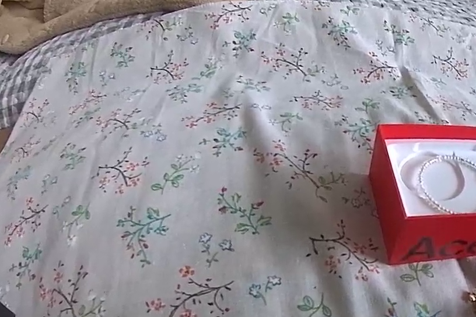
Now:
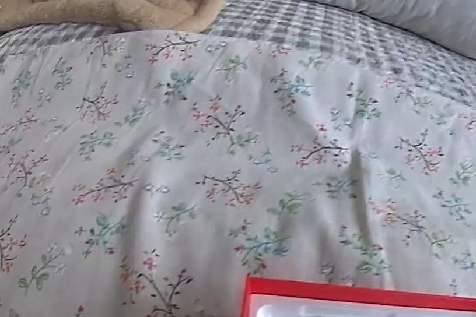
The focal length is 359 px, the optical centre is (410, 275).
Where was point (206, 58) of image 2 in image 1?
[262, 18]
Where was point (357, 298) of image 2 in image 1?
[451, 136]
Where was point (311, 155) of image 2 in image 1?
[371, 74]
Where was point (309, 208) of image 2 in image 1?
[386, 104]
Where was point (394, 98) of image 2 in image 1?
[420, 28]
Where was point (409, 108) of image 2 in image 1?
[434, 33]
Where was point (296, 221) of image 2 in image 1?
[380, 112]
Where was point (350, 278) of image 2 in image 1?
hidden
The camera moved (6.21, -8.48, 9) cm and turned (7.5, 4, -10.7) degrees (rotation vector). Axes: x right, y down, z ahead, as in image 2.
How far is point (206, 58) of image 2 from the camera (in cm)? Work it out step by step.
Match in image 1: (262, 18)
Lens distortion: too large to triangulate
Estimated depth ≈ 28.3 cm
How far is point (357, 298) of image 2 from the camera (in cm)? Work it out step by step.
Match in image 1: (451, 136)
Lens distortion: too large to triangulate
Estimated depth ≈ 20.4 cm
